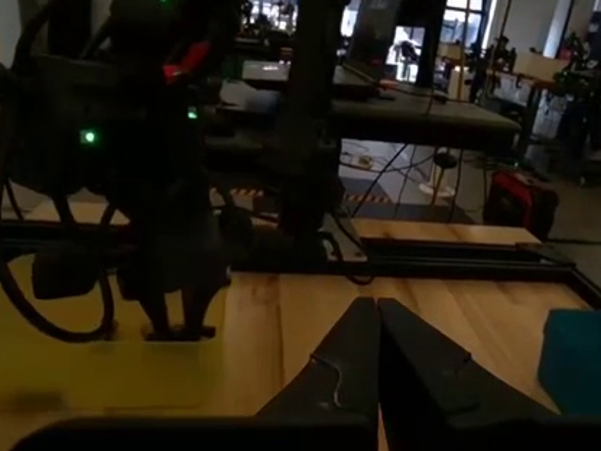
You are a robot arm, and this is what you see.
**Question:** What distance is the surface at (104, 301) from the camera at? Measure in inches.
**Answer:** 13.2 in.

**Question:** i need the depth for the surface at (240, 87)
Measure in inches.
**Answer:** 43.5 in.

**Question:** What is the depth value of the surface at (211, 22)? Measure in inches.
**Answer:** 11.8 in.

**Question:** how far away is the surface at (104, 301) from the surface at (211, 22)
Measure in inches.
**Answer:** 7.9 in.

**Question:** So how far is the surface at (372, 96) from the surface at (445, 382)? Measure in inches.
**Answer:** 37.1 in.

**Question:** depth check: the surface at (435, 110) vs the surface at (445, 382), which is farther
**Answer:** The surface at (435, 110).

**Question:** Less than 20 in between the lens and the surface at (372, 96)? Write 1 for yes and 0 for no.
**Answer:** 0

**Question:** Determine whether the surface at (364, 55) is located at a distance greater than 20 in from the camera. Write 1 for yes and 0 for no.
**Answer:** 1

